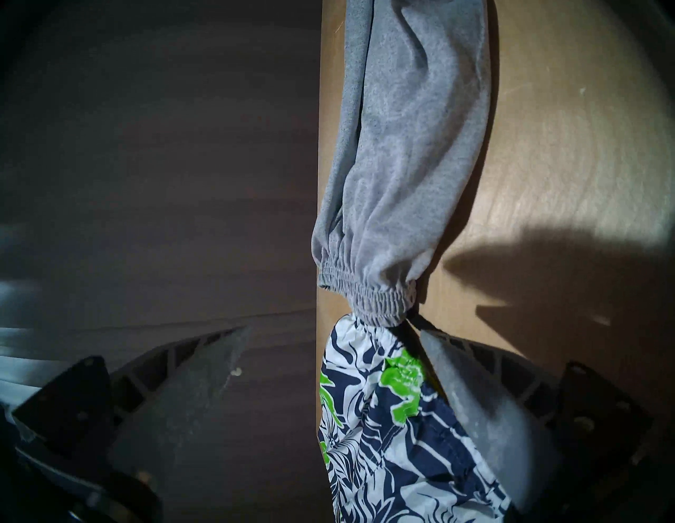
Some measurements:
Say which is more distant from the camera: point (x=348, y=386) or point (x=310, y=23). point (x=310, y=23)
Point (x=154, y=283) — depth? 87.8 cm
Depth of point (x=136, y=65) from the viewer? 59.9 cm
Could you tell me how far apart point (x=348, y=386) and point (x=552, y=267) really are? 24.1 cm
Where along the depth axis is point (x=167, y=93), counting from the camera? 66.2 cm
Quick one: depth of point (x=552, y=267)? 8.9 cm
